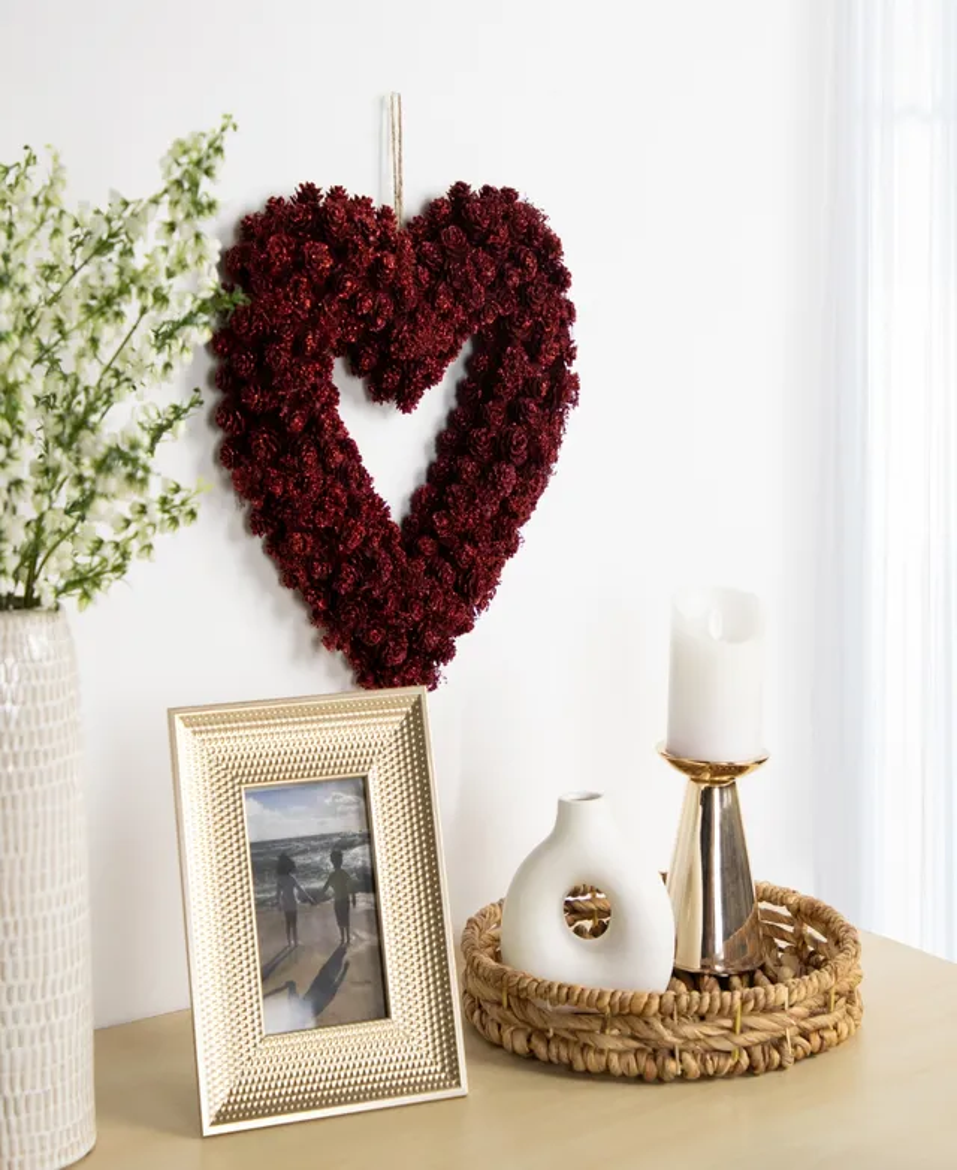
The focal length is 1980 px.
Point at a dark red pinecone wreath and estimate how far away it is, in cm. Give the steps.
Location: (398, 358)
Endpoints: (380, 685), (394, 214)
Apparent span = sqrt((394 - 380)^2 + (685 - 214)^2) = 471 px
Real span ≈ 36.6 cm
Distance from the camera = focal length * real span / apparent span = 1980 * 36.6 / 471 = 153.9 cm
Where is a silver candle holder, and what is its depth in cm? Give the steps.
Location: (712, 871)
Endpoints: (703, 760), (718, 973)
Apparent span = sqrt((718 - 703)^2 + (973 - 760)^2) = 214 px
Real span ≈ 16.6 cm
Distance from the camera = focal length * real span / apparent span = 1980 * 16.6 / 214 = 153.6 cm
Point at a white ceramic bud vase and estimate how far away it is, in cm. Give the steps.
Location: (604, 871)
Endpoints: (558, 802), (625, 989)
Apparent span = sqrt((625 - 558)^2 + (989 - 802)^2) = 199 px
Real span ≈ 14.4 cm
Distance from the camera = focal length * real span / apparent span = 1980 * 14.4 / 199 = 143.3 cm
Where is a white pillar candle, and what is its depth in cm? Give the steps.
Location: (717, 677)
Endpoints: (715, 762), (717, 590)
Apparent span = sqrt((717 - 715)^2 + (762 - 590)^2) = 172 px
Real span ≈ 13.3 cm
Distance from the camera = focal length * real span / apparent span = 1980 * 13.3 / 172 = 153.1 cm
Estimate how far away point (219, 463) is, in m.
1.50
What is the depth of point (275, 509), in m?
1.50
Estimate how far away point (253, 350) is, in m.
1.48
